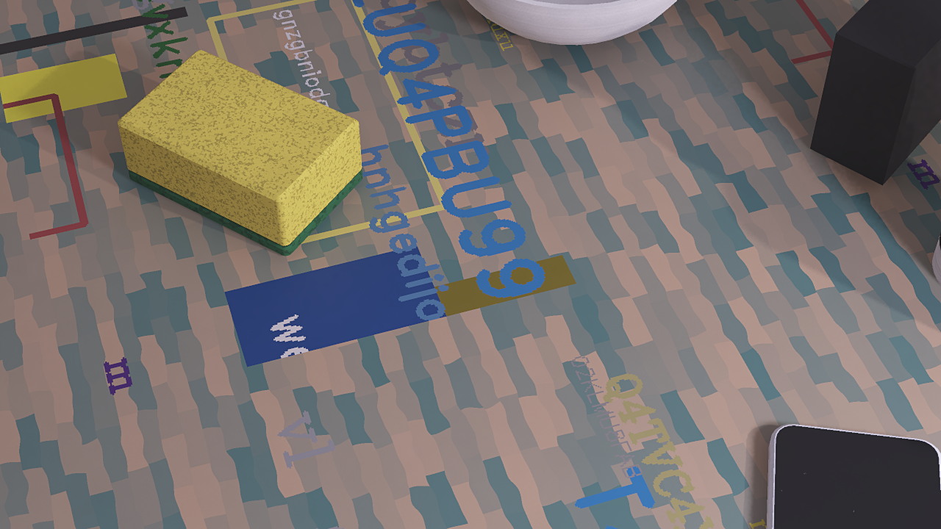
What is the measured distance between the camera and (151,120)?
0.740m

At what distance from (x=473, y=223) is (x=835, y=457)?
202mm

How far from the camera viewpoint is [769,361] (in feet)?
2.286

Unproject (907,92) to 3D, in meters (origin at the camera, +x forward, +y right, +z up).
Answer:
(0.722, 0.197, 0.077)

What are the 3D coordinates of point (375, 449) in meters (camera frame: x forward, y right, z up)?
(0.666, -0.040, -0.077)

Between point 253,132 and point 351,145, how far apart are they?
45 mm

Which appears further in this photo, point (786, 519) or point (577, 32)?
point (577, 32)

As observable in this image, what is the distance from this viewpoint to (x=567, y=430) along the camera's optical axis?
67.2cm

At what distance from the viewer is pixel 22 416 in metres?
0.677

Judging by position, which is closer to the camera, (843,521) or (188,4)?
(843,521)

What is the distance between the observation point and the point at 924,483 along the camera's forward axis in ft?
2.117

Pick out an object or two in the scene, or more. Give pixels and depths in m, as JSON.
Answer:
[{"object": "sponge", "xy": [242, 150], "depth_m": 0.727}]

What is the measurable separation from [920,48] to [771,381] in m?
0.167

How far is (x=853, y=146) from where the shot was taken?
2.503 feet

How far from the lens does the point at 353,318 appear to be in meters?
0.712

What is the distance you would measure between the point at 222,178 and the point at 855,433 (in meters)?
0.297

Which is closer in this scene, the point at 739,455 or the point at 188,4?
the point at 739,455

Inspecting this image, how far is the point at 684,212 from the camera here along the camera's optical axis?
2.478 feet
